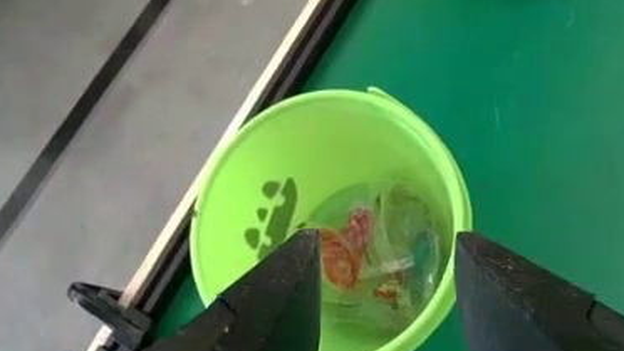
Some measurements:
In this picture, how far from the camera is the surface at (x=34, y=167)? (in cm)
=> The surface at (x=34, y=167) sits about 165.0 cm away.
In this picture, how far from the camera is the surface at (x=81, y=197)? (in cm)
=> The surface at (x=81, y=197) sits about 155.3 cm away.
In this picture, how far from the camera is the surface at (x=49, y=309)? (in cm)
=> The surface at (x=49, y=309) sits about 147.3 cm away.
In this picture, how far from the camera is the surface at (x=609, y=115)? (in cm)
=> The surface at (x=609, y=115) sits about 35.7 cm away.
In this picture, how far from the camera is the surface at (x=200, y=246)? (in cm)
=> The surface at (x=200, y=246) sits about 30.3 cm away.
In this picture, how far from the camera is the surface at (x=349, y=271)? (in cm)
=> The surface at (x=349, y=271) sits about 36.1 cm away.
